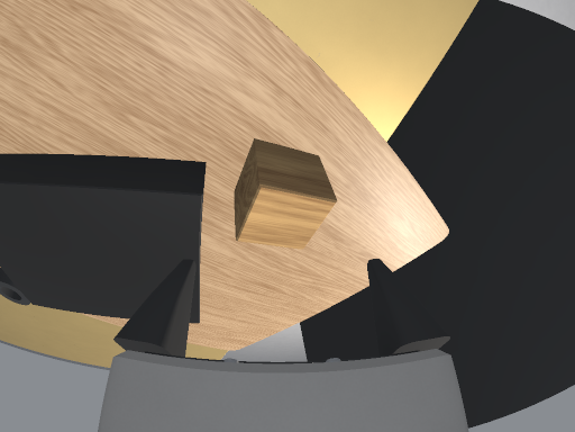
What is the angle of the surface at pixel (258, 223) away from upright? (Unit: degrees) 90
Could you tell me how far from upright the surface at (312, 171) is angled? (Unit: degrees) 0
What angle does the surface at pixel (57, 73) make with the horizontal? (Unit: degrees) 0
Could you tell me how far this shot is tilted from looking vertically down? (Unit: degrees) 48
